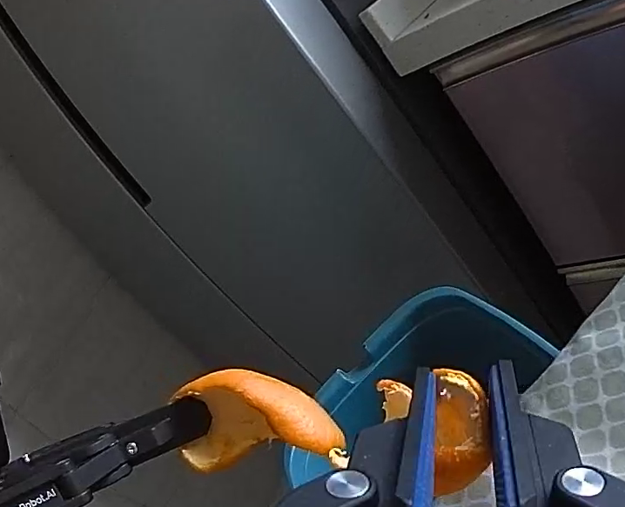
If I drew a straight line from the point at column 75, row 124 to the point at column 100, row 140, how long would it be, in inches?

~2.2 inches

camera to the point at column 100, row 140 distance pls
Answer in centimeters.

87.4 centimeters.

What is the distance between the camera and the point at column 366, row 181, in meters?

Close to 0.588 meters.

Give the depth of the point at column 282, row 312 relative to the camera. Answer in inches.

It's roughly 36.7 inches from the lens.

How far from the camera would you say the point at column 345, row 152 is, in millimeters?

It's 573 millimeters away.

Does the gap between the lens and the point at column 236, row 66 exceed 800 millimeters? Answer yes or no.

No.

